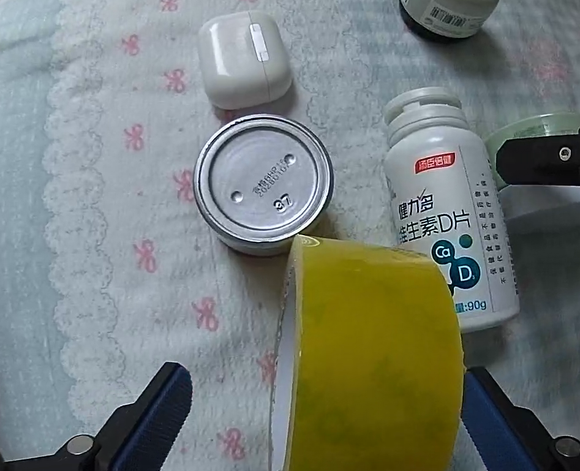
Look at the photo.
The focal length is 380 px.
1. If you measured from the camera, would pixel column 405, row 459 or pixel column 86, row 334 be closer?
pixel column 405, row 459
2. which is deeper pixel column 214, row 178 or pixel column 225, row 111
pixel column 225, row 111
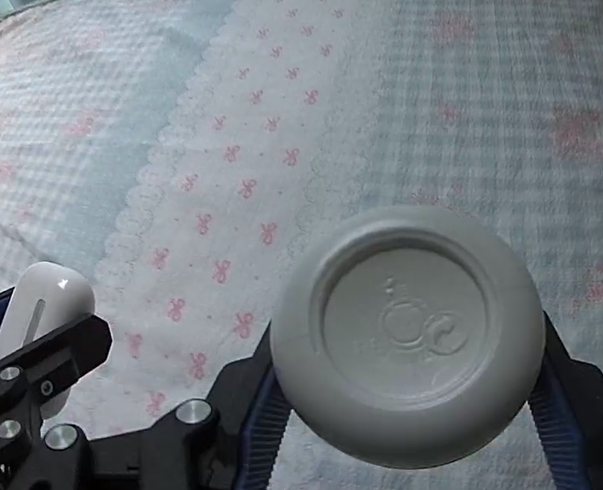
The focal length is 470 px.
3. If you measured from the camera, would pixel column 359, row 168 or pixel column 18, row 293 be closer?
pixel column 18, row 293
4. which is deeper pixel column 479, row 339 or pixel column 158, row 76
pixel column 158, row 76
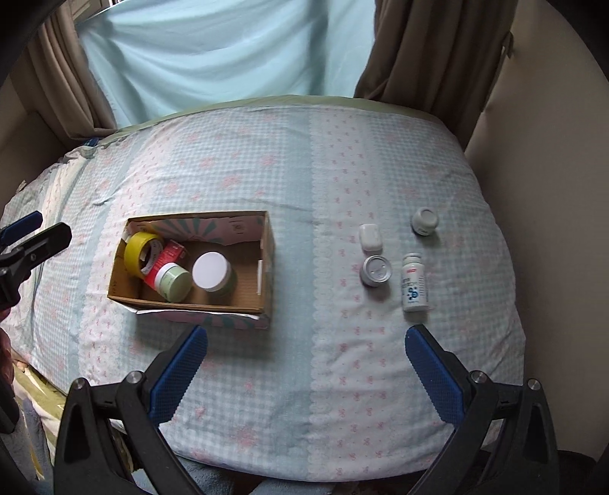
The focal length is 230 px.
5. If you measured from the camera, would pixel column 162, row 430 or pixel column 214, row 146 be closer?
pixel column 162, row 430
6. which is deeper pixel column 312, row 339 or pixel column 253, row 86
pixel column 253, row 86
